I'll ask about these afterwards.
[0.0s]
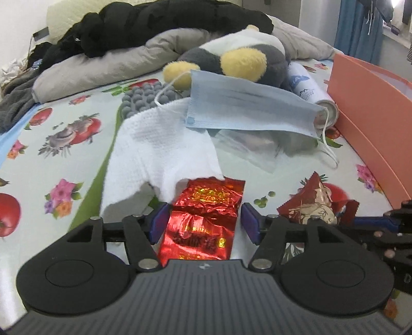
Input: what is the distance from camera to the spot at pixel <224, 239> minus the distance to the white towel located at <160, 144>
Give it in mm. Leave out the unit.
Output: -70
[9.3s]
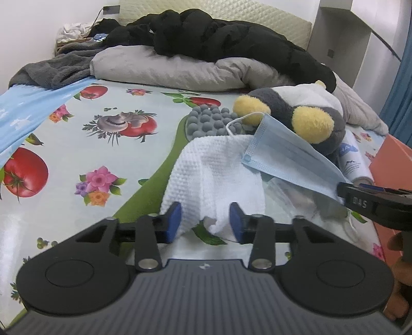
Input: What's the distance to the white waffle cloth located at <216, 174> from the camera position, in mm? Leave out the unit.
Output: 210
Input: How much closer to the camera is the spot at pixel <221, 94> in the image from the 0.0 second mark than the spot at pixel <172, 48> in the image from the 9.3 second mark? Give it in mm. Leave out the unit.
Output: 247
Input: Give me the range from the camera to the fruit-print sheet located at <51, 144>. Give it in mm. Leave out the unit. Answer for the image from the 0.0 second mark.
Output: 245
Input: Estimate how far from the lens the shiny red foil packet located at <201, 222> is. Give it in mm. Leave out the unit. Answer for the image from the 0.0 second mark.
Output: 145
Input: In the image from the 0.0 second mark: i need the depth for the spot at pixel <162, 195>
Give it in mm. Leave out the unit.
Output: 167
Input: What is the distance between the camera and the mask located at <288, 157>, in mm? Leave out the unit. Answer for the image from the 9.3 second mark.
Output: 243
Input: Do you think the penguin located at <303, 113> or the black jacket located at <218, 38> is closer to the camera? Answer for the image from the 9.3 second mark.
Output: penguin
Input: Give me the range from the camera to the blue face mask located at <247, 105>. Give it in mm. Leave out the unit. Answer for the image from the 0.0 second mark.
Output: 234
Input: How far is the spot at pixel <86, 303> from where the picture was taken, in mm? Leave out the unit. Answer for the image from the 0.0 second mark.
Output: 35
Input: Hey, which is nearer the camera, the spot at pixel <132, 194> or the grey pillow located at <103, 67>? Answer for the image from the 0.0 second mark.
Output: spot at pixel <132, 194>
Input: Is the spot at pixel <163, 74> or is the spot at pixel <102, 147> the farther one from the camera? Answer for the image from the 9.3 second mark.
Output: spot at pixel <163, 74>
